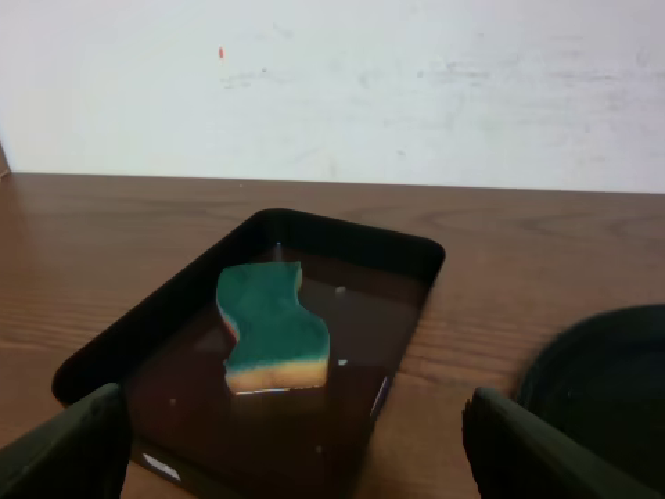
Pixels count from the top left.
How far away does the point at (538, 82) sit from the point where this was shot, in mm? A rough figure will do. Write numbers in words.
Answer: Five hundred thirty-eight millimetres
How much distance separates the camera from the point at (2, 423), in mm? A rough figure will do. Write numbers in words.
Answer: Two hundred seventy-two millimetres
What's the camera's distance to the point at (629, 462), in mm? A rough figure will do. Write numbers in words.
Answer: Two hundred sixty-five millimetres
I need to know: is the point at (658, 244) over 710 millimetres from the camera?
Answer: No
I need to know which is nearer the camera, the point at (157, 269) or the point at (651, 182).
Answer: The point at (157, 269)
